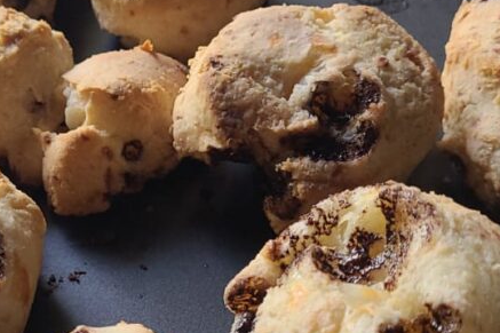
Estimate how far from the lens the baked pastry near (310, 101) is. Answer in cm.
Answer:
31.2 centimeters.
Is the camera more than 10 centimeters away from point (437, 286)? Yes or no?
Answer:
Yes.
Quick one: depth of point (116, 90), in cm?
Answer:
33.1 centimeters.
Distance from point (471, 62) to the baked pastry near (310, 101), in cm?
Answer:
4.4 centimeters.
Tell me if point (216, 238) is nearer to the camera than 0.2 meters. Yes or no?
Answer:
No.
